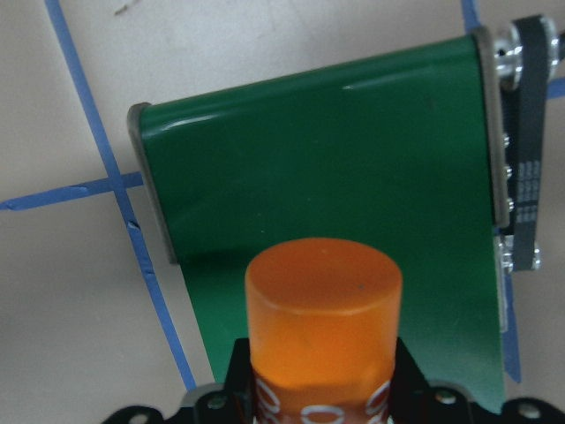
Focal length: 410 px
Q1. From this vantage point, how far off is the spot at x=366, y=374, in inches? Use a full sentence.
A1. From the viewpoint of this photo, the spot at x=366, y=374 is 4.5 in away.

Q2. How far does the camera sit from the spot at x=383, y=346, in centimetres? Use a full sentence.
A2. The distance between the lens and the spot at x=383, y=346 is 11.8 cm.

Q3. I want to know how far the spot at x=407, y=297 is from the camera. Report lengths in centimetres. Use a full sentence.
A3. From where the picture was taken, the spot at x=407, y=297 is about 19.1 cm away.

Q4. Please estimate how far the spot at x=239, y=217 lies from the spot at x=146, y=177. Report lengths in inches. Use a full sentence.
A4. As the crow flies, the spot at x=239, y=217 to the spot at x=146, y=177 is 1.9 in.

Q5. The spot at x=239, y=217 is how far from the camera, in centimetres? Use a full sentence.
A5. The spot at x=239, y=217 is at a depth of 19.4 cm.

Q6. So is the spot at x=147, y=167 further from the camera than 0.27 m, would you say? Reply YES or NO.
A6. NO

